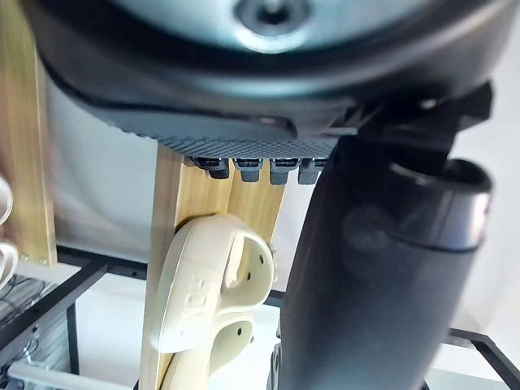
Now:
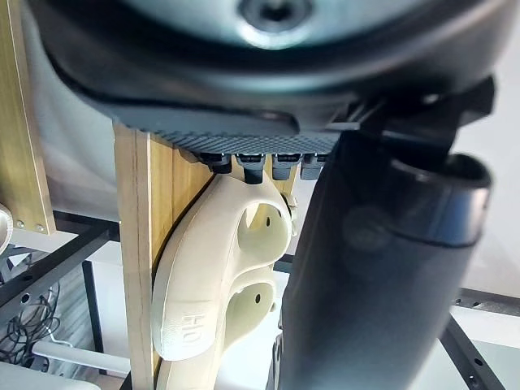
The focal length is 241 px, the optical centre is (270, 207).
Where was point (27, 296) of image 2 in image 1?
[35, 328]
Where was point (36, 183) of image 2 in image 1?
[44, 221]
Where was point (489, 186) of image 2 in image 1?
on the gripper
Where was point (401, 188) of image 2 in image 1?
on the gripper
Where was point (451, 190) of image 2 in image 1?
on the gripper
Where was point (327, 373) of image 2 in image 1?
on the gripper
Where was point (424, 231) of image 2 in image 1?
on the gripper
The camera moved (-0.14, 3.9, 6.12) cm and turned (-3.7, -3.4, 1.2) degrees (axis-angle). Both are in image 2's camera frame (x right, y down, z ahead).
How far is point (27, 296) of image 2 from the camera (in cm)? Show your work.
Same point in image 1: (35, 328)
Lens distortion: small
Corrected for the turn = (35, 328) rotated by (3.7, 3.4, -1.2) degrees = (70, 308)
Parallax in x = 70 − 27 = 43 px
Pixels from centre = 70 − 270 = -200 px
Depth = (focal length × move right − pixels from centre × move ahead) / parallax = (241 × (-0.14) − (-200) × 6.12) / 43 = (-33.74 − (-1224)) / 43 = 1190.26 / 43 = 27.7 cm
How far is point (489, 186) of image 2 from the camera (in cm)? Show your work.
Same point in image 1: it moves with the camera, so can't triangulate
Depth by eye ≈ 4.6 cm
